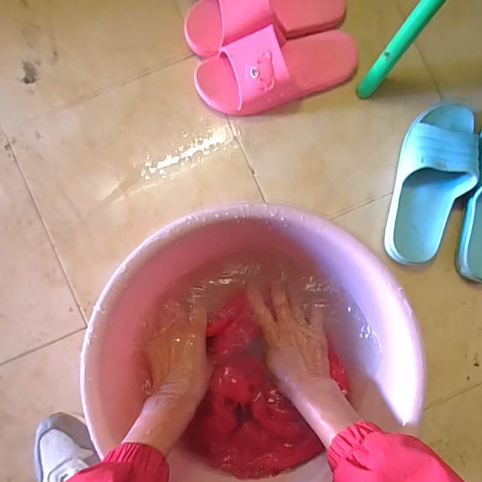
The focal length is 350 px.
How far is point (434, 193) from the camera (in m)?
0.463
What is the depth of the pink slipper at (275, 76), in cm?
48.8
